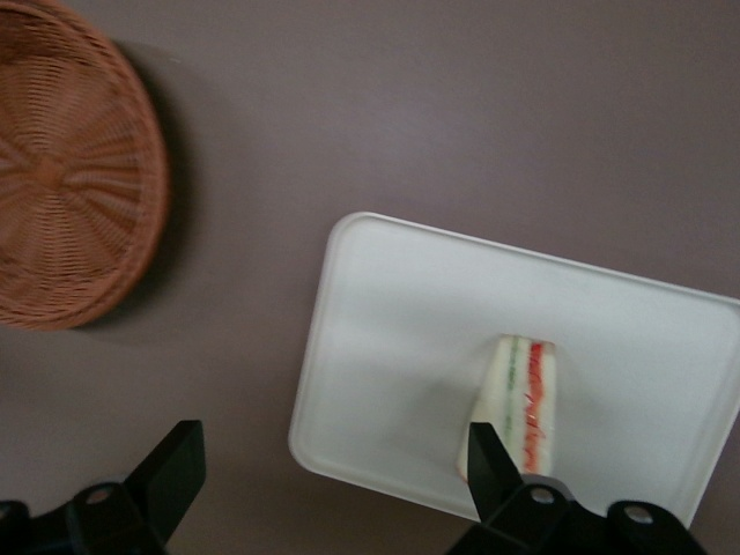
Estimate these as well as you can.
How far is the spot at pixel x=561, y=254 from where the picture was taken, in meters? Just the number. 0.389
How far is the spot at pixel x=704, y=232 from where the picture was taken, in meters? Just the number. 0.368
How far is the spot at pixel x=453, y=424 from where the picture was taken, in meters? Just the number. 0.429
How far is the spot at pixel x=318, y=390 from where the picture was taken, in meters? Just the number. 0.443
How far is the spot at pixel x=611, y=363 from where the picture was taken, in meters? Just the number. 0.397
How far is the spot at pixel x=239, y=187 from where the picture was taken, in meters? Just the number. 0.422
